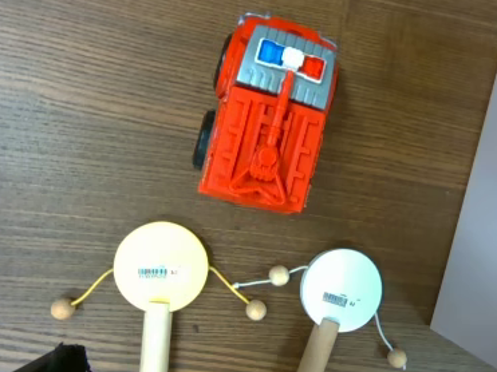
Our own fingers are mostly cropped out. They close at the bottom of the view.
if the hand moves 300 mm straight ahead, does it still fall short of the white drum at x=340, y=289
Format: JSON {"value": false}
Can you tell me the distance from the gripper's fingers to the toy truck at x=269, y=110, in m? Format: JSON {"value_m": 0.121}
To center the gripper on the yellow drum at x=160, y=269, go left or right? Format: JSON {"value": "left"}
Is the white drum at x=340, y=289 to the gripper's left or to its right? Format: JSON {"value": "right"}
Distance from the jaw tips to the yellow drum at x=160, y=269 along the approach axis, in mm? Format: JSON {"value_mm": 128}
